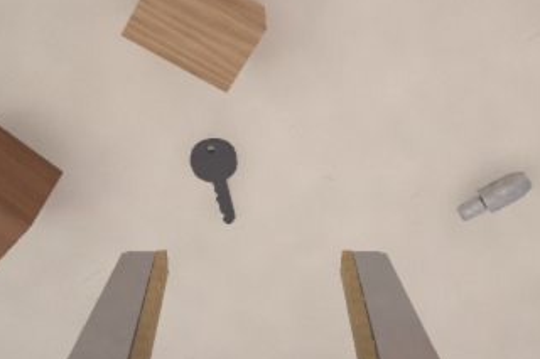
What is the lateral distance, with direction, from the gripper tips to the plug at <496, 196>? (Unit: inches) Right: 5 inches.
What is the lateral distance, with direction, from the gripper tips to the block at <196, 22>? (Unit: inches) Left: 1 inch.
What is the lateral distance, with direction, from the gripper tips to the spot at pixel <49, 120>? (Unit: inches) Left: 4 inches.
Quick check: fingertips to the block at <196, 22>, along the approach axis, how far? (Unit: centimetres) 13 centimetres.
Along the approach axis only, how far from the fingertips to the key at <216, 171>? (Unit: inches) 7 inches.
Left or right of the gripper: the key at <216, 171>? Left.
